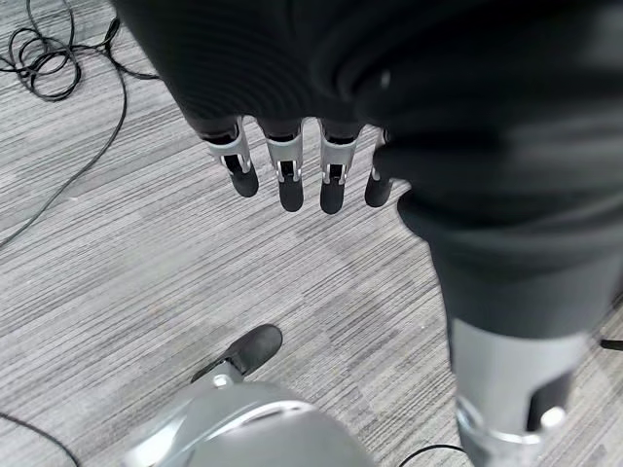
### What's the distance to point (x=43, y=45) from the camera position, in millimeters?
Around 657mm

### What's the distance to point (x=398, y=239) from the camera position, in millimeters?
Around 680mm

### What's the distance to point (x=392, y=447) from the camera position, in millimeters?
Around 605mm

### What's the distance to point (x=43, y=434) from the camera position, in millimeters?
Around 500mm

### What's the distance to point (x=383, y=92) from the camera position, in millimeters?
Around 62mm

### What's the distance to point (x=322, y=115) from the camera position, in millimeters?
Around 89mm

